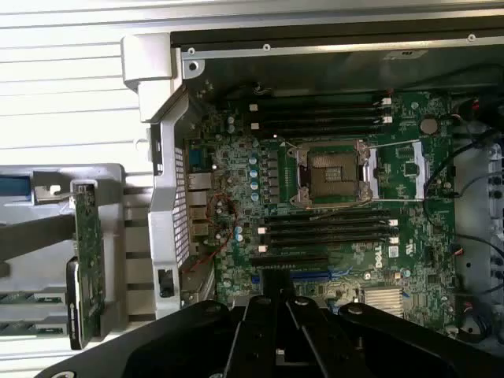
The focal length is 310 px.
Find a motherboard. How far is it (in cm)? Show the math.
Location: (307, 185)
Edge pixels: (319, 96), (321, 297)
Apparent size = √((321 − 319)² + (297 − 96)²) = 201 px
Real size ≈ 23.6 cm
Depth = focal length × real size / apparent size = 310 × 23.6 / 201 = 36.4 cm
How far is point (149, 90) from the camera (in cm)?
21.0
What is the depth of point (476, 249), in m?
0.370
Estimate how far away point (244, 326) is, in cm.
9.0
